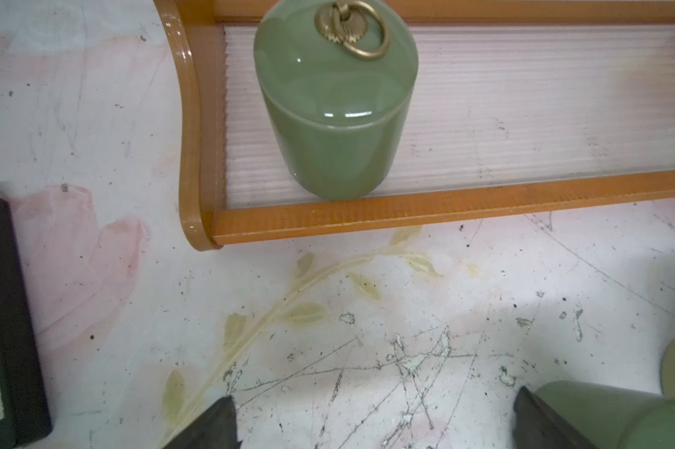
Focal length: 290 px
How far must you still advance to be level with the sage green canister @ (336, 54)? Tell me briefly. About 3.0 inches along the axis.
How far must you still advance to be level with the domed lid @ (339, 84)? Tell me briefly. About 2.9 inches along the axis.
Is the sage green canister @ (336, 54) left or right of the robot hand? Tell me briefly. Hmm, left.
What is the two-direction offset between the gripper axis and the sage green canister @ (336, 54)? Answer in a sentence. It's 0.7 inches to the left and 4.0 inches up.
